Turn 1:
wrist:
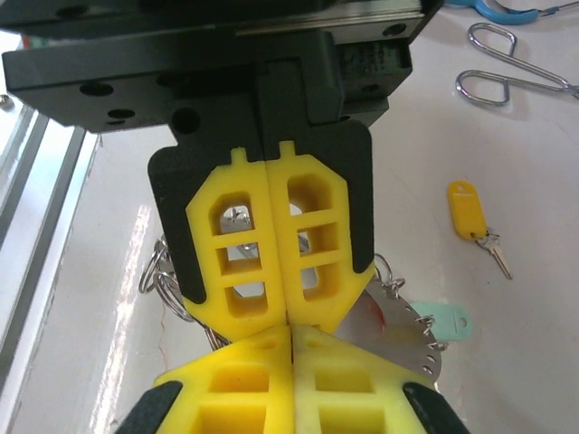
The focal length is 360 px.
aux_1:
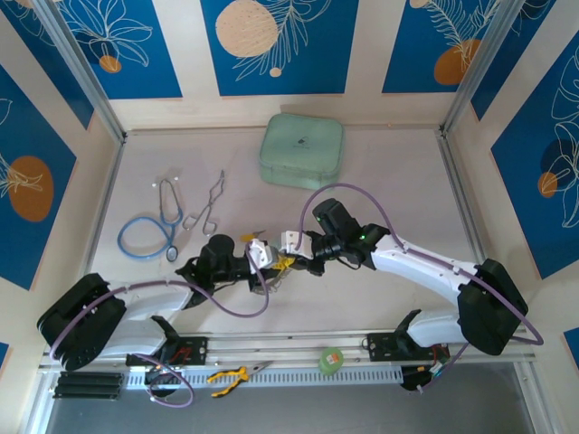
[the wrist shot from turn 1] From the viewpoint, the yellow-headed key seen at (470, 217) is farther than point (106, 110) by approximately 17 centimetres.
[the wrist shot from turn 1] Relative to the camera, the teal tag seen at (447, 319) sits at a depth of 23 centimetres.
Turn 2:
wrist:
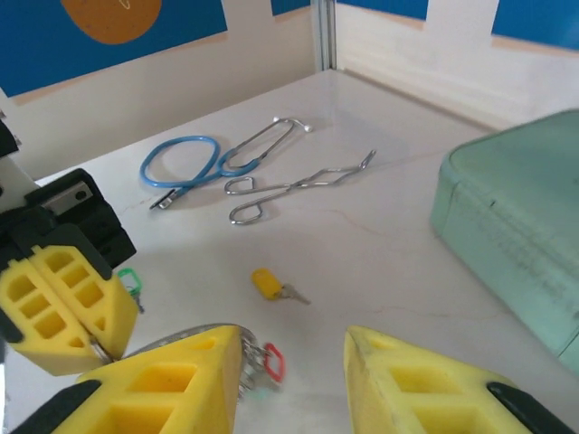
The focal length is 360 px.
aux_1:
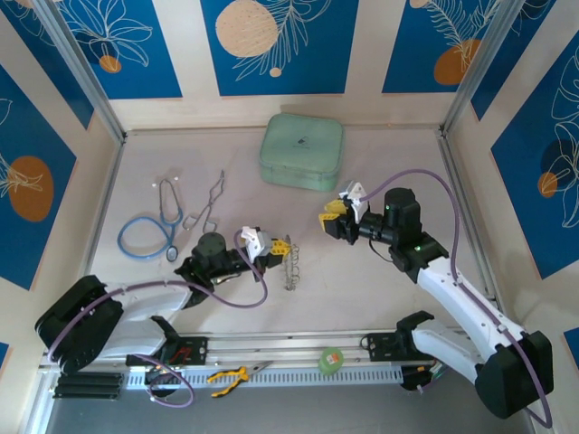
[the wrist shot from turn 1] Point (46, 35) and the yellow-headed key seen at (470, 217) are 26 centimetres apart.
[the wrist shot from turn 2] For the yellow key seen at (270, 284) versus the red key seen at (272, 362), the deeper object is the yellow key.
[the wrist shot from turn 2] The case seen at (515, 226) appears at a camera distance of 31 centimetres.
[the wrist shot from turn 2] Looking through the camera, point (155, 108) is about 72 centimetres away.
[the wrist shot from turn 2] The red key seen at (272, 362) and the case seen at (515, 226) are 25 centimetres apart.
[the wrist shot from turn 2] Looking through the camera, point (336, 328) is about 35 centimetres away.
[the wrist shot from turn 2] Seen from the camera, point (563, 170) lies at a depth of 34 centimetres.
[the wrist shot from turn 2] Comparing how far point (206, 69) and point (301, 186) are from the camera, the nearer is point (301, 186).
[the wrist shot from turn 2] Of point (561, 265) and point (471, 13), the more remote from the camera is point (471, 13).
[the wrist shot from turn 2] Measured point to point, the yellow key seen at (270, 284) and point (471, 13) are 51 centimetres apart.
